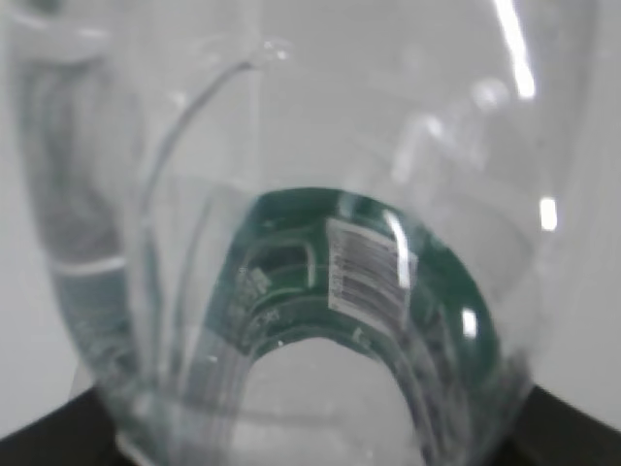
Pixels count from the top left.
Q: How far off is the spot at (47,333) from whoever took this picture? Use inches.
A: 14.5 inches
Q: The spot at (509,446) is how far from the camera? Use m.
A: 0.061 metres
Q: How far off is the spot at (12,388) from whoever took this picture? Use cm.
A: 32.7 centimetres
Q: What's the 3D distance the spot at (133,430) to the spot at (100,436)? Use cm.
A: 0.6 centimetres
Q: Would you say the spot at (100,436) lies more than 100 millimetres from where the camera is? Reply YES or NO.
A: NO
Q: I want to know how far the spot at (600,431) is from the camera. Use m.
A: 0.064 metres
